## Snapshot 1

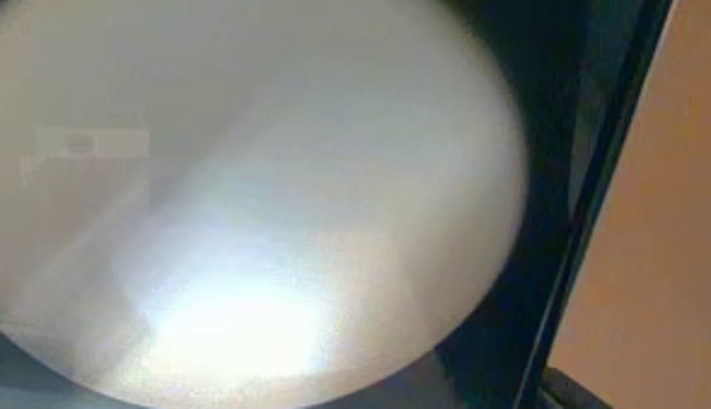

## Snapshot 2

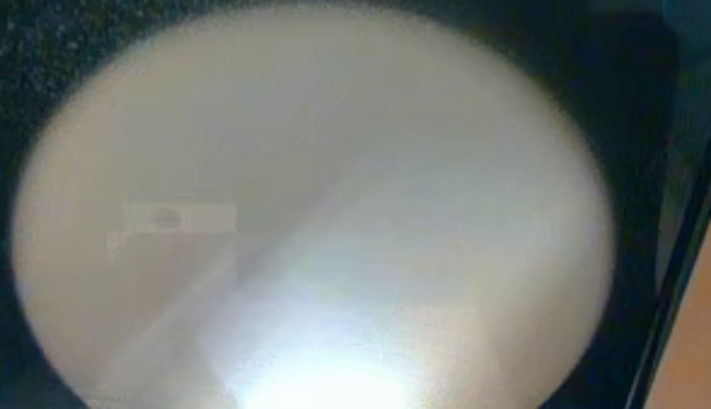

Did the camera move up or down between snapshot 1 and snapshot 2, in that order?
Up.
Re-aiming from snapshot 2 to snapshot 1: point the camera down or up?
Down.
